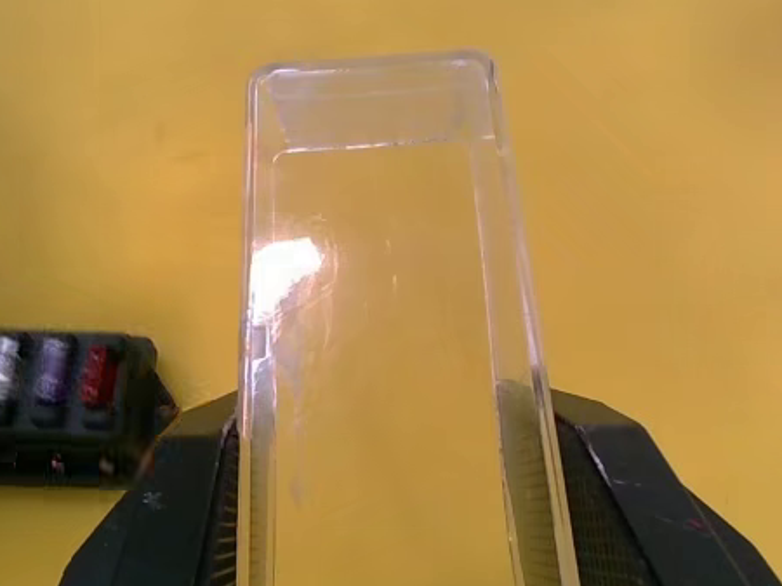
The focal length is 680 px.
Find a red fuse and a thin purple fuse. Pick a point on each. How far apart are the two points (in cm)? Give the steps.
Red fuse: pixel (99, 376), depth ≈ 19.2 cm
Thin purple fuse: pixel (53, 378), depth ≈ 19.2 cm
Difference in the image plane ≈ 1.4 cm
Depth difference = 19.2 − 19.2 = 0.0 cm
Distance = √(difference in the image plane² + depth difference²) = √(1.4² + 0.0²) = 1.4 cm
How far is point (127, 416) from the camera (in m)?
0.19
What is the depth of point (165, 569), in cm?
6.2
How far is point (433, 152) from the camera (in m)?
0.11
